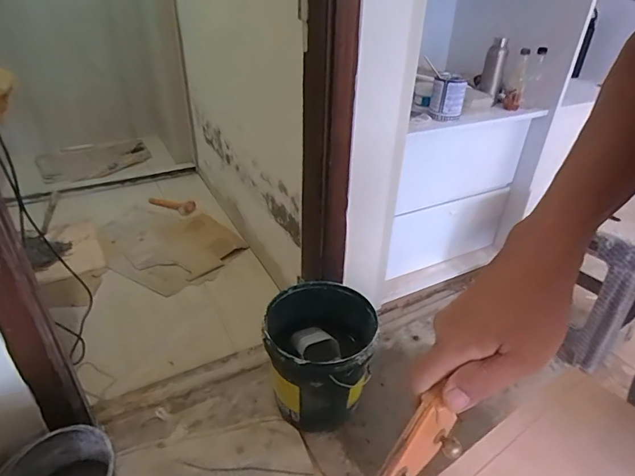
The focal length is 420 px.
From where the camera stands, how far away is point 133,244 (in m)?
1.919

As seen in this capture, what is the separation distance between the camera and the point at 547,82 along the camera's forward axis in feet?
4.656

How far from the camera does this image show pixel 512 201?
5.600 ft

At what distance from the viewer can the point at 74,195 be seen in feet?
7.128

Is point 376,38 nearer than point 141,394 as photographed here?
Yes

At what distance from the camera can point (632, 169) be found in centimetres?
31.3

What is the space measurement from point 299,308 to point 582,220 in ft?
3.120

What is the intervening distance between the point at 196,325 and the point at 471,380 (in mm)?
1348

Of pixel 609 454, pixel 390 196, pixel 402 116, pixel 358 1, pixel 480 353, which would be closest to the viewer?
pixel 480 353

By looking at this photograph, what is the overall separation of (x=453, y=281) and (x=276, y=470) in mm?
1007

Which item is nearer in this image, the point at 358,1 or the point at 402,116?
the point at 358,1

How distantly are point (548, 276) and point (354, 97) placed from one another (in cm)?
79.4

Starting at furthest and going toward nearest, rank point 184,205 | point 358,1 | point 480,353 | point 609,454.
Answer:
point 184,205, point 358,1, point 609,454, point 480,353

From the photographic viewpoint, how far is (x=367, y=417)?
1221 mm

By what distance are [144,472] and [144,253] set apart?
1.016 meters

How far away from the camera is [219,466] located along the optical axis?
1.072 metres

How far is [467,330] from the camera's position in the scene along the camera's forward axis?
0.969 feet

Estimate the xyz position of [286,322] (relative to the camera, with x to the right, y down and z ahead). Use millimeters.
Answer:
(-89, 242, 1187)

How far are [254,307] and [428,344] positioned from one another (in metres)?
0.650

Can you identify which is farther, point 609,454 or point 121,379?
point 121,379

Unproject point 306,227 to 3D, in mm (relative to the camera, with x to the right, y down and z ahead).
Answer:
(-31, -31, 1204)

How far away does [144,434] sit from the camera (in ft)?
3.747

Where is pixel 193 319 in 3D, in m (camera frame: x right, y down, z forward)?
(-0.450, 0.297, 1.509)
